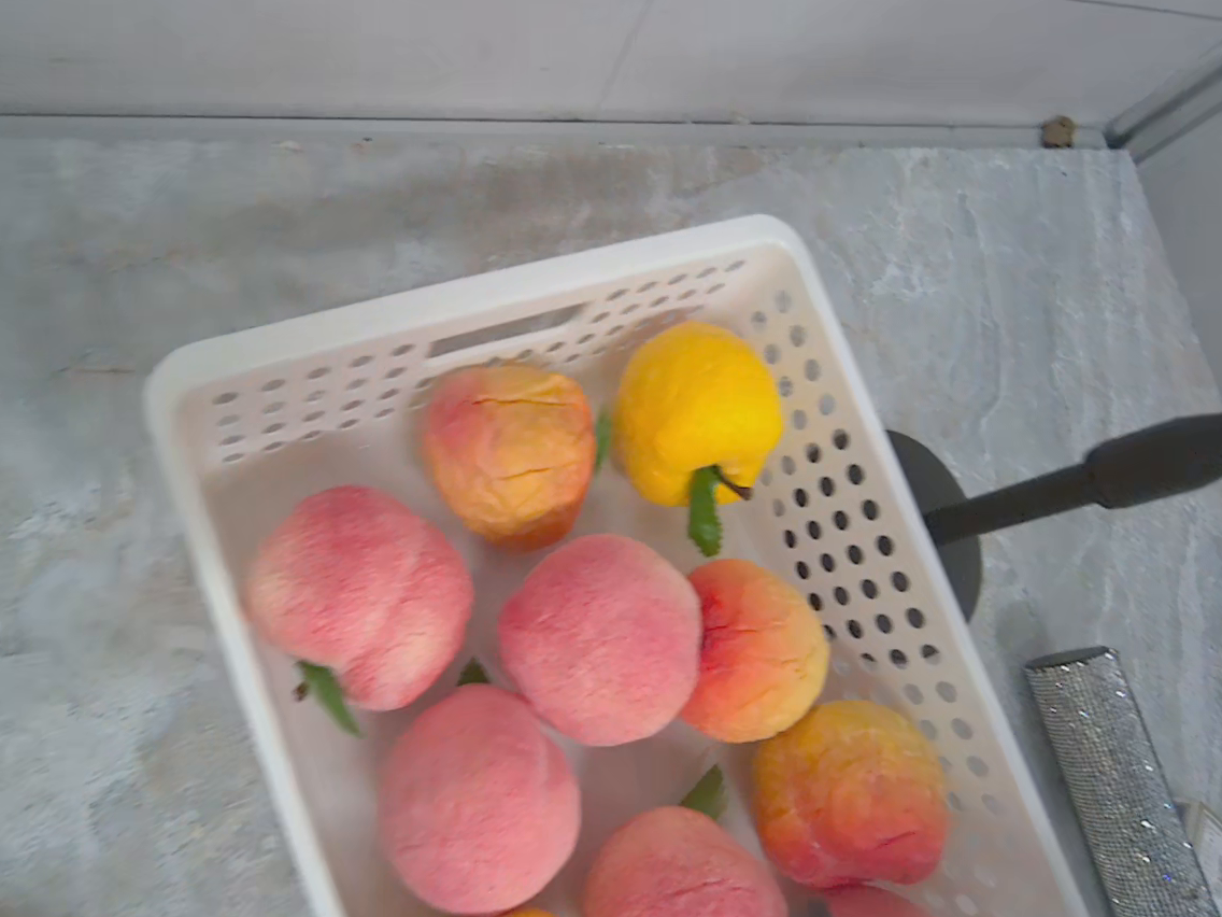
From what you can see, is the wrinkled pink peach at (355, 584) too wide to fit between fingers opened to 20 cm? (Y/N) N.
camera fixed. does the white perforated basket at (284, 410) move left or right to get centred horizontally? right
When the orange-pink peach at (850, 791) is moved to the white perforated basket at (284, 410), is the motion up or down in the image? up
